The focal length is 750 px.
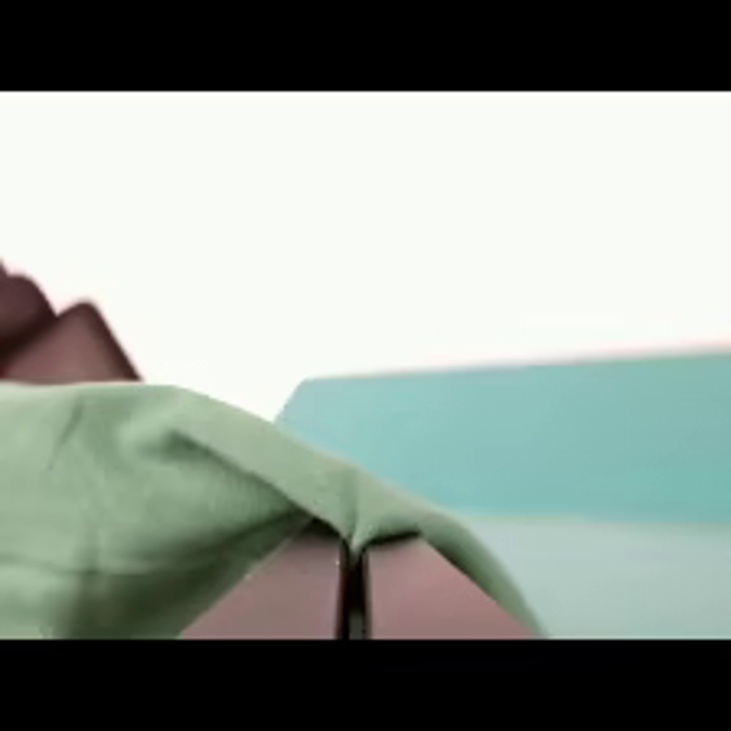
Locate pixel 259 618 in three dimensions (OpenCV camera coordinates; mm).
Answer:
(-8, 31, 109)

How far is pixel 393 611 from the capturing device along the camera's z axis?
0.113 metres

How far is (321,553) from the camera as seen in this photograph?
13.4 cm

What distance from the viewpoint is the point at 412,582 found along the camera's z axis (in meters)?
0.121

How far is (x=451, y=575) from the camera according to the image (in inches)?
4.83

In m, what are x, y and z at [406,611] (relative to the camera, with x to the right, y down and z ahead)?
(0.013, 0.031, 0.112)

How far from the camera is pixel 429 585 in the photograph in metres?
0.119

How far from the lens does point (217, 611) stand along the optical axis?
0.112 m

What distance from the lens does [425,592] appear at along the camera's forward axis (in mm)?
117

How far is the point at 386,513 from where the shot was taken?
0.134 m

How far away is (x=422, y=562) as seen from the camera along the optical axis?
0.128 metres
